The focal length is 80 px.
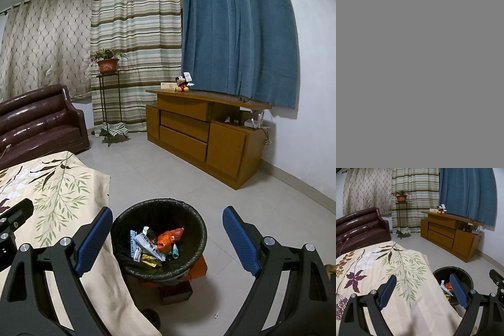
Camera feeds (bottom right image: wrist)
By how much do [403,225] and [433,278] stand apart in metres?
2.173

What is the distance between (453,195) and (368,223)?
225.6 centimetres

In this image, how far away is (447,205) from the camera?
1.614m

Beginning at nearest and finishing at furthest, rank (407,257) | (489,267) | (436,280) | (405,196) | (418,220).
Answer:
(436,280)
(407,257)
(489,267)
(405,196)
(418,220)

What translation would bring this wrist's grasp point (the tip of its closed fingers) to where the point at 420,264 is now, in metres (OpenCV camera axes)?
(-0.003, 0.013, 0.190)

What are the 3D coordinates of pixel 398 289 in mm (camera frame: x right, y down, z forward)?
(-70, 118, 226)

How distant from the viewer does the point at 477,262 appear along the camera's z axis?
120.8cm

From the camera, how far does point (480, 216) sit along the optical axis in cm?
107.6

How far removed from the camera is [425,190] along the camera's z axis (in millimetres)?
1687

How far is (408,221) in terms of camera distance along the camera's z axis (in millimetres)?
2163

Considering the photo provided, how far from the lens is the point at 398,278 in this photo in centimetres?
26.1

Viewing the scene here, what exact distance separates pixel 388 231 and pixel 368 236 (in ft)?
1.728

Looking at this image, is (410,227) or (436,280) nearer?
(436,280)

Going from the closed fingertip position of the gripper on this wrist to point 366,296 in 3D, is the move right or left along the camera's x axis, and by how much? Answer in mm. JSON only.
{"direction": "left", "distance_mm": 60}

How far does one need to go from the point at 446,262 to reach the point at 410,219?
5.214 ft

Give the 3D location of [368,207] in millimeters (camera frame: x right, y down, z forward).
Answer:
(-1495, -1312, 1676)

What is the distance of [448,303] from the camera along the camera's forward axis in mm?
181

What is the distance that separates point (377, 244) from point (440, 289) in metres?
0.518

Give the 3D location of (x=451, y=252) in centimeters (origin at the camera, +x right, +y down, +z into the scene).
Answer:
(58.7, 0.1, 142.9)

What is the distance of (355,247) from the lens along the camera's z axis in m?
1.226

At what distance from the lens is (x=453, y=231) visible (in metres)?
1.229

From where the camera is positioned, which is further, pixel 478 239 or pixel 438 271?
pixel 478 239

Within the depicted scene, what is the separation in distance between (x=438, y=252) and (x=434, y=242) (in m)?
0.365

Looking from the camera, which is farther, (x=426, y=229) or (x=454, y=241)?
(x=426, y=229)

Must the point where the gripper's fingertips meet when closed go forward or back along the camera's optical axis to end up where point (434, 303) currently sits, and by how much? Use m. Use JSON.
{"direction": "forward", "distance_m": 0.053}

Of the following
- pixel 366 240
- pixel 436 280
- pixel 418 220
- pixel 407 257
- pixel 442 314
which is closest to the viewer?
pixel 442 314

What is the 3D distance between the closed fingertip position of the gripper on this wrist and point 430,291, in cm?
12.3
